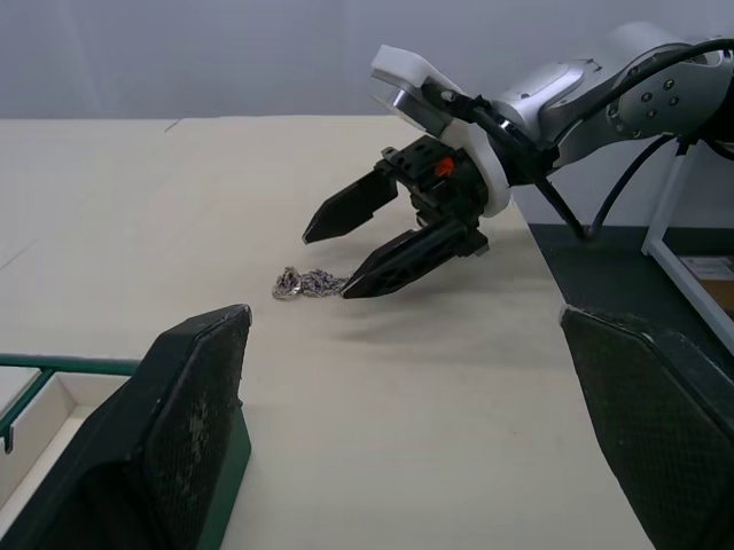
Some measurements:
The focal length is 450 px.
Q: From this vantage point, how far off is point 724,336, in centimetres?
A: It's roughly 105.5 cm from the lens.
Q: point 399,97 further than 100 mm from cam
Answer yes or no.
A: Yes
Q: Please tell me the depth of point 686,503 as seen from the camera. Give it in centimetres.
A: Estimated at 6.4 cm.
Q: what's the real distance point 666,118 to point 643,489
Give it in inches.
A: Roughly 10.1 in in a straight line.
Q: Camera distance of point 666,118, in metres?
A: 0.258 m or so.
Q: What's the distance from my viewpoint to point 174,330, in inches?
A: Around 3.0 in.
